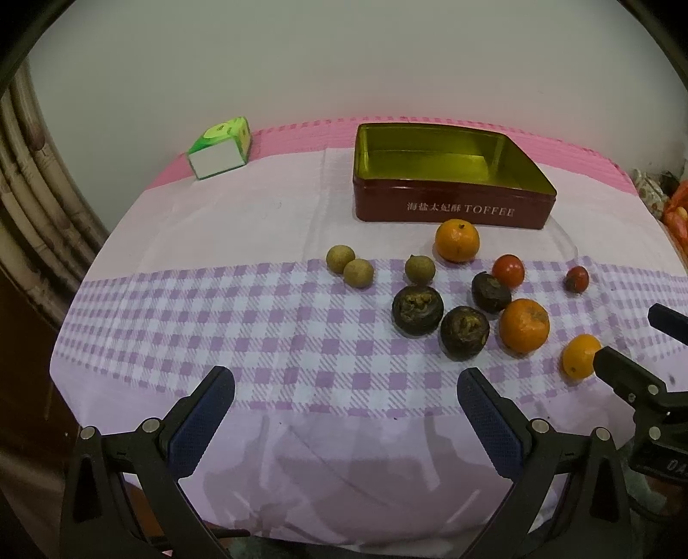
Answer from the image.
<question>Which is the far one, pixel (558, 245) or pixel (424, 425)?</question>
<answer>pixel (558, 245)</answer>
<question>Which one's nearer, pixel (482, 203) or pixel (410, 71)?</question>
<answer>pixel (482, 203)</answer>
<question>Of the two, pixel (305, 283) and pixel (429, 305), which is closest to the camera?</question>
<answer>pixel (429, 305)</answer>
